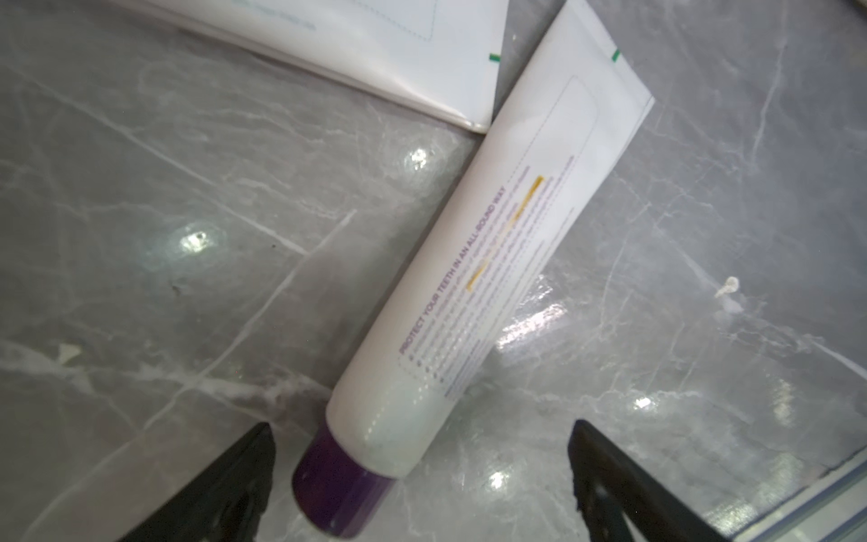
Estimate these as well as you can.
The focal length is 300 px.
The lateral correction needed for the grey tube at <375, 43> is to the left.
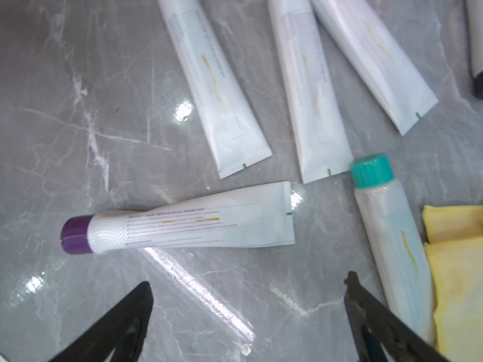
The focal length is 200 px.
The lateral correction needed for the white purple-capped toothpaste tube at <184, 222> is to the left.
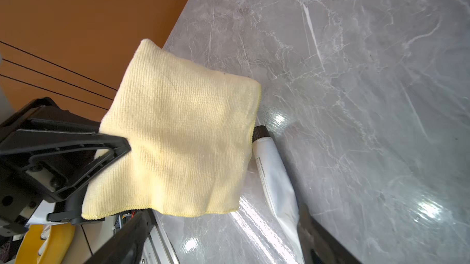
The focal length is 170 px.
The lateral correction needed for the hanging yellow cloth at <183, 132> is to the left.
